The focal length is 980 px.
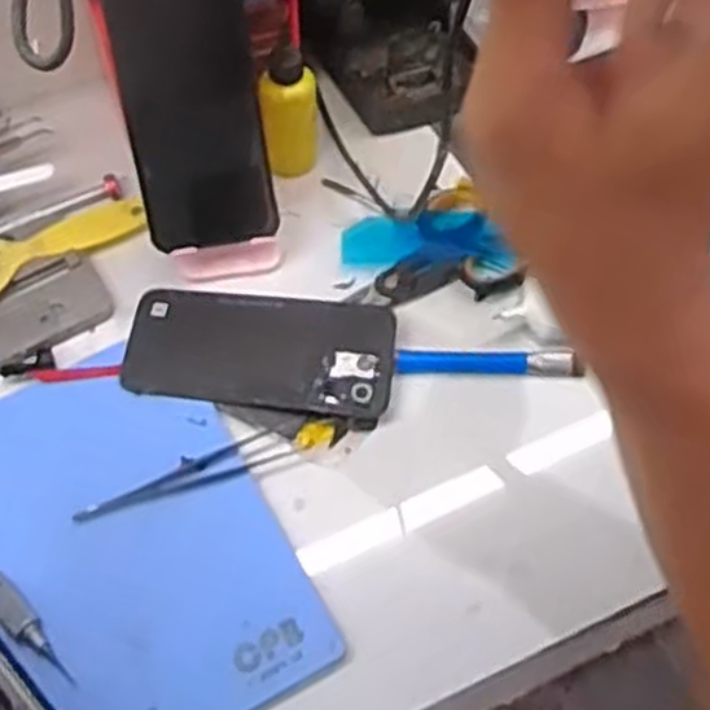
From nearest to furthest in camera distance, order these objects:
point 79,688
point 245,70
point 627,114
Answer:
point 627,114, point 79,688, point 245,70

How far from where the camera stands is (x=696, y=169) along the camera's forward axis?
9.72 inches

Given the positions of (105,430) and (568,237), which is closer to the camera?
(568,237)

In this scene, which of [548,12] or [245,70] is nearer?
[548,12]

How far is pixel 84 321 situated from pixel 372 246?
18.6 centimetres

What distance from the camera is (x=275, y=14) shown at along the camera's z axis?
58.6 cm

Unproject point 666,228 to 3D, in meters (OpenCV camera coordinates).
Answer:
(0.079, -0.033, 0.256)

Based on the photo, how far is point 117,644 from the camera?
1.649 ft

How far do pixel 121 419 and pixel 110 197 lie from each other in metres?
0.163

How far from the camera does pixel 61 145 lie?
64.0 centimetres

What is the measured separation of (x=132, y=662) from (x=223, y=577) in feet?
0.198

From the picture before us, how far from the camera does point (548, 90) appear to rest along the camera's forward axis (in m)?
0.244

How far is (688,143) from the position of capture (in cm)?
24.2

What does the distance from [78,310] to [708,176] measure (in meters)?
0.436

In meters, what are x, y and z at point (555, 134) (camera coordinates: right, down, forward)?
(0.050, -0.056, 0.246)

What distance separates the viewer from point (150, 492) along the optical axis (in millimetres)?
538

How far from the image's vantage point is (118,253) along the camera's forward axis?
2.026ft

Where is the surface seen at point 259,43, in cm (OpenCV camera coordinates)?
(-5.8, -19.2, 58.8)

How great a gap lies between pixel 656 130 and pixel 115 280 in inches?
16.97

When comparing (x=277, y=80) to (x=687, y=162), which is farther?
(x=277, y=80)

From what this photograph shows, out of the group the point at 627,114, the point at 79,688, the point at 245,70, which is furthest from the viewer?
the point at 245,70

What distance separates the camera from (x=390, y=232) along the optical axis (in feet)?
2.059

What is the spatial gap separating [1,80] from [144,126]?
0.581 ft
